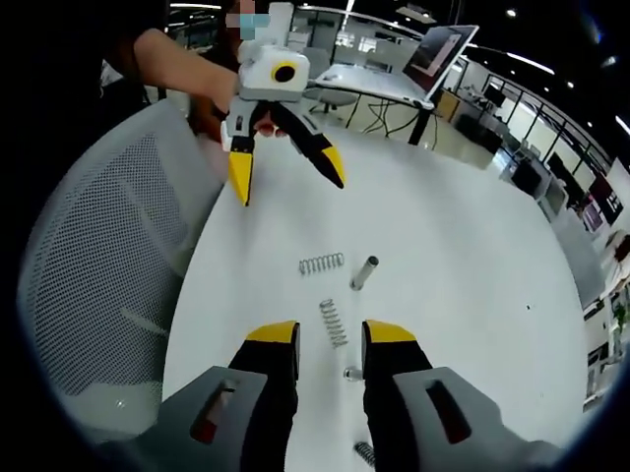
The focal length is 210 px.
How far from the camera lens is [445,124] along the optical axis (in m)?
3.59

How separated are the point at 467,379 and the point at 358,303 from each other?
0.622ft

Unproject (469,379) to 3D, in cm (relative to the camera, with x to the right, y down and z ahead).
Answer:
(18.8, 19.1, 17.0)

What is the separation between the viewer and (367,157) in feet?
1.40

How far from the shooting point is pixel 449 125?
11.980 ft

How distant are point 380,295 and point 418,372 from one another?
0.19m

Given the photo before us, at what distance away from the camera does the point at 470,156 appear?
265.4 cm

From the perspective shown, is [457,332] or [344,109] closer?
[457,332]

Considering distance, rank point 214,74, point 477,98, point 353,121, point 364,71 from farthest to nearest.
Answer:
point 477,98 > point 353,121 > point 364,71 > point 214,74

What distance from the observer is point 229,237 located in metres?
0.25

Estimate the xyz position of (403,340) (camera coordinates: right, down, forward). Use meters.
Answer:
(0.034, 0.047, 0.078)

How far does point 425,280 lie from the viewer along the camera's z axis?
0.26m

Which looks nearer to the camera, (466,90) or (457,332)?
(457,332)

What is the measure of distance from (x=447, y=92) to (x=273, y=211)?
5.08 meters

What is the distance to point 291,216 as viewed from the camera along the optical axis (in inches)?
11.27

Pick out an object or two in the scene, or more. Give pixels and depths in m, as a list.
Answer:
- spring (333, 323): 0.205 m

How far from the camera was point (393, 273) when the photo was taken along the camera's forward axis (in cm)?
25.6

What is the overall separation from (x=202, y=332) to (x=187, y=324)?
0.067 feet
